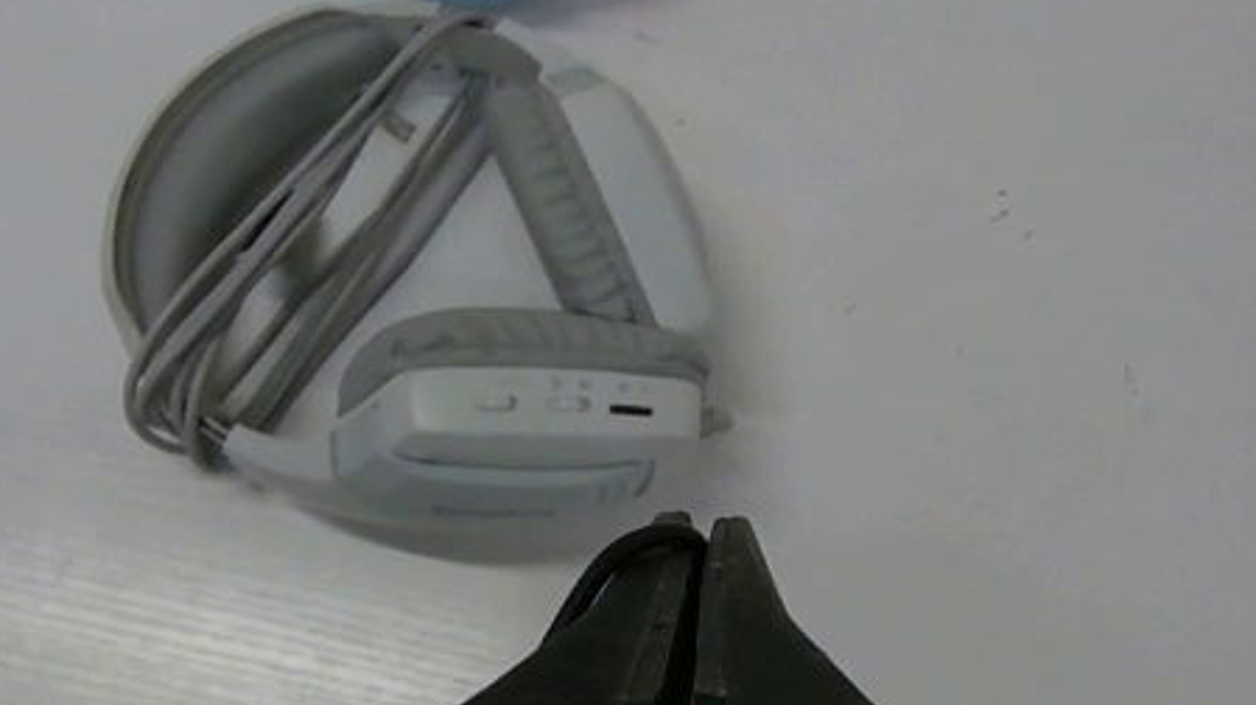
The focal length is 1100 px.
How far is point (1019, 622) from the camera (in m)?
0.41
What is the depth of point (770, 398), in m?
0.42
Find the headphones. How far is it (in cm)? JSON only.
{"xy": [502, 415], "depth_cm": 31.2}
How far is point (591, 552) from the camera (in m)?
0.40
